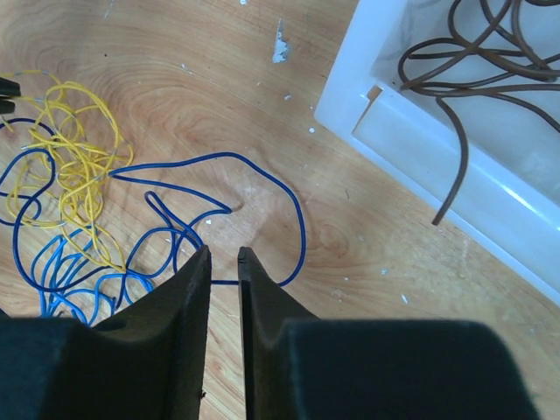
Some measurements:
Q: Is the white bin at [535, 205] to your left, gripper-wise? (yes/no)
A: no
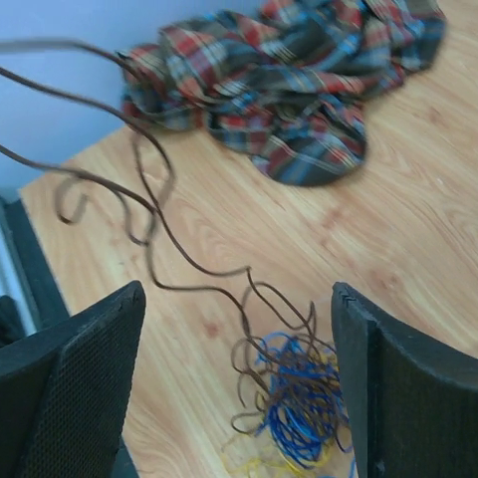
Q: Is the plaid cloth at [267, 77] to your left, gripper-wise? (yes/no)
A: no
